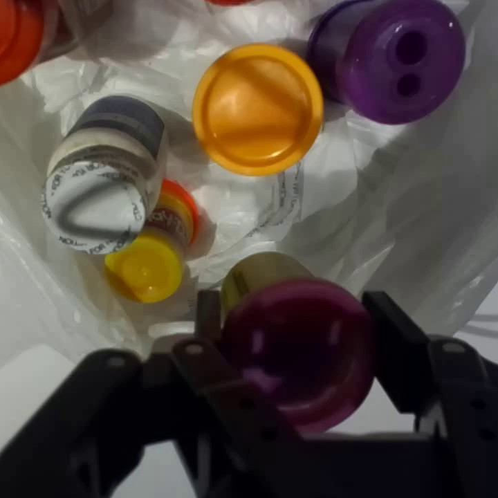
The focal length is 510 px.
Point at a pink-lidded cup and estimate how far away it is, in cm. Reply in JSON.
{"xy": [299, 353], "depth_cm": 15.4}
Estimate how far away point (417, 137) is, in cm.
25.6
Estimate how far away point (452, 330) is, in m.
0.218
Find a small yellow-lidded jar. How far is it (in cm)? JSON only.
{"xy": [144, 268], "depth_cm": 23.8}
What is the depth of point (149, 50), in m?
0.233
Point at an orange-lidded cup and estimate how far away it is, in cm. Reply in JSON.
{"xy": [258, 111], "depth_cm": 19.7}
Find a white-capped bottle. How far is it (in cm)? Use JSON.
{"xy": [95, 207], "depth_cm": 18.8}
